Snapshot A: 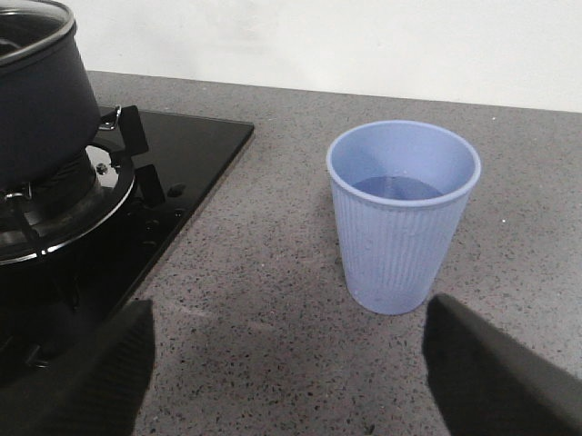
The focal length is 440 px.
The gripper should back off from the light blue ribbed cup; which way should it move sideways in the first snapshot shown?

left

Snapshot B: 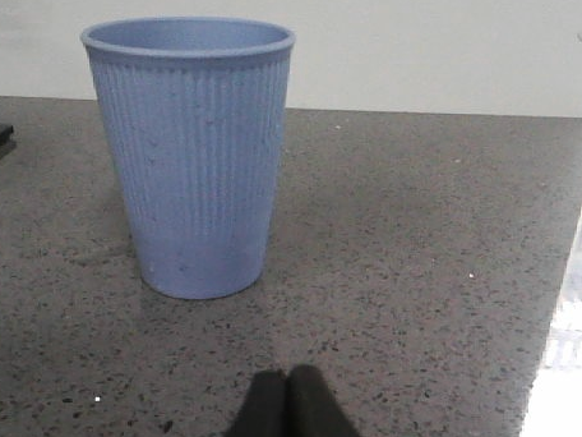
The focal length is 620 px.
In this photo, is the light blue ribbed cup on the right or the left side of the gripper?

left

